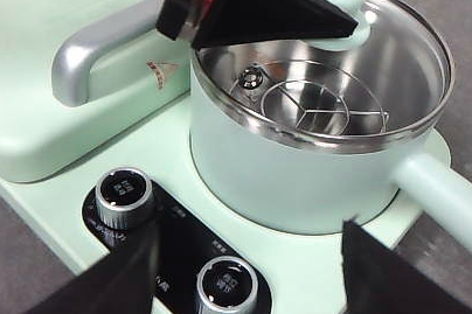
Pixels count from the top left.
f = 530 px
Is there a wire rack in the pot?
Yes, a round metal one.

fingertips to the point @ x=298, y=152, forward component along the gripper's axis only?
Approximately 14.4 centimetres.

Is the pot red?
No, it's mint green.

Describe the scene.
A mint-green kitchen appliance holds a matching pot with a shiny metal interior and a round wire rack inside. Beside the pot are a rounded mint-green part with a silver handle and a black panel with two silver-rimmed knobs. Dark gripper parts show at the bottom edge, and a dark object hangs over the pot's rim.

